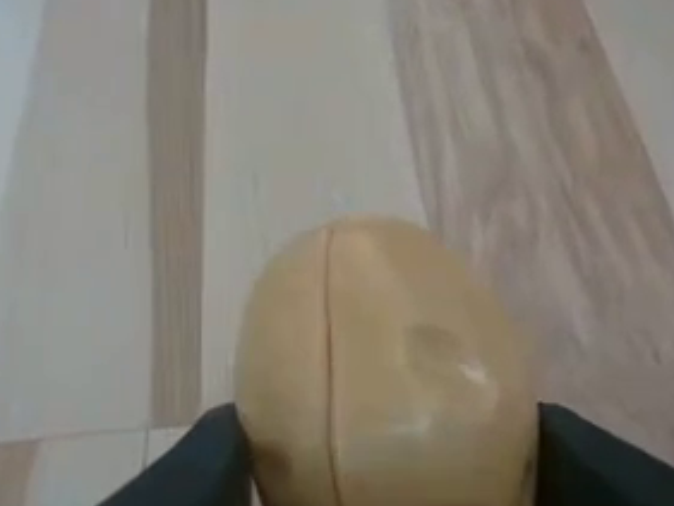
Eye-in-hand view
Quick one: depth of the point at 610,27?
184 mm
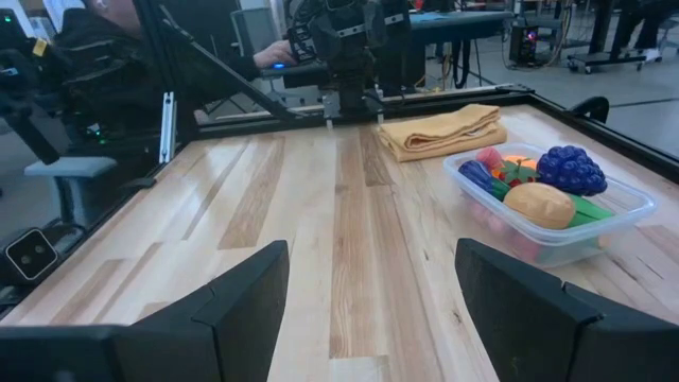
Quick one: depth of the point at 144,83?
764 mm
